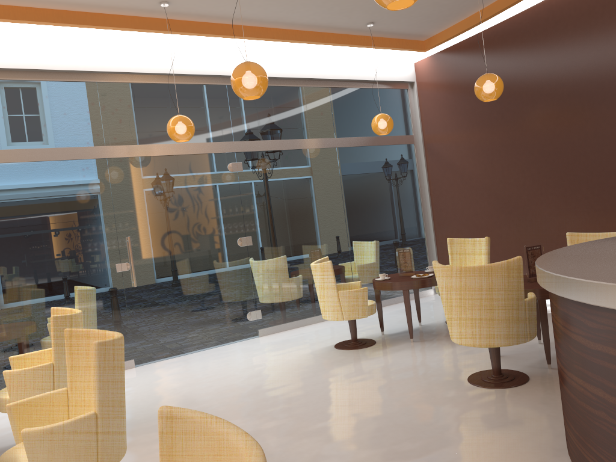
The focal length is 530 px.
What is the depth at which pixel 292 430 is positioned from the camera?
3.82m

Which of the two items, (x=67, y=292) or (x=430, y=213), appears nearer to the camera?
(x=67, y=292)

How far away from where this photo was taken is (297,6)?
20.7 ft

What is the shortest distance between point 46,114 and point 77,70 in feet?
2.01

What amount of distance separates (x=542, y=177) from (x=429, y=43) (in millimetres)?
2778

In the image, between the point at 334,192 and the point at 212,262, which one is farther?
the point at 334,192

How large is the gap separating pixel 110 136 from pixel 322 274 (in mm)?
2998

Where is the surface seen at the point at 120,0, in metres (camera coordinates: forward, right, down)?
(5.57, -1.95, -2.41)

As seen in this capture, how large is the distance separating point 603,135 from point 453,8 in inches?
99.4

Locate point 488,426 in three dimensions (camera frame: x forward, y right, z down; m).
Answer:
(3.48, 1.18, 1.27)

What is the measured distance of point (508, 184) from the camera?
291 inches

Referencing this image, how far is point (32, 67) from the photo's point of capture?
5.84 m

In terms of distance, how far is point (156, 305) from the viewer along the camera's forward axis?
6495 millimetres

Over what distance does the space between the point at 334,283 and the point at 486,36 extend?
4.28 metres

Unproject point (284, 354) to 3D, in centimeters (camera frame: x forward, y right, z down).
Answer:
(605, -26, 140)

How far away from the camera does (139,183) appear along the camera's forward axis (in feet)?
21.2

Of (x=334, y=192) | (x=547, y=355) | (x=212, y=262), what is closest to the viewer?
(x=547, y=355)

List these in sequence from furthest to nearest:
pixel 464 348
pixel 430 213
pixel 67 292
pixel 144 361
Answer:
pixel 430 213
pixel 144 361
pixel 67 292
pixel 464 348

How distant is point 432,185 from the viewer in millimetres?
8682

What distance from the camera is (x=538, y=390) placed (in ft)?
13.1

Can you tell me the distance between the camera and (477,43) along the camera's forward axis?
757cm

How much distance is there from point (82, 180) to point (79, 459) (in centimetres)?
421

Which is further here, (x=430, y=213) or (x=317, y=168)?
(x=430, y=213)
